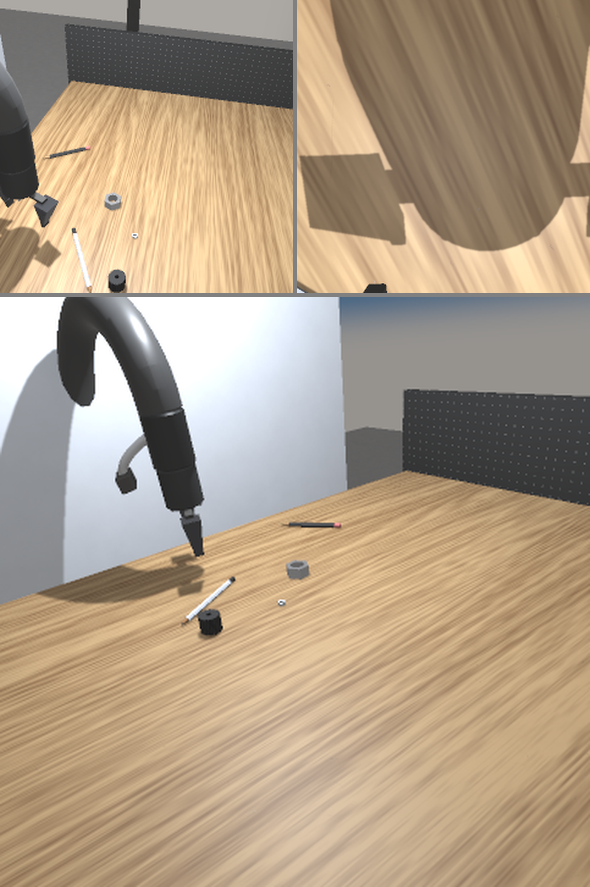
- camera depth of the point at (500, 76): 5.8 inches.
- the point at (382, 5) observed depth: 5.8 inches.
- the point at (366, 209) distance from lens: 6.5 inches.
- distance camera to the point at (387, 272): 6.8 inches.
- distance from camera to the point at (416, 22): 5.7 inches.
- the point at (382, 1) distance from lens: 5.7 inches.
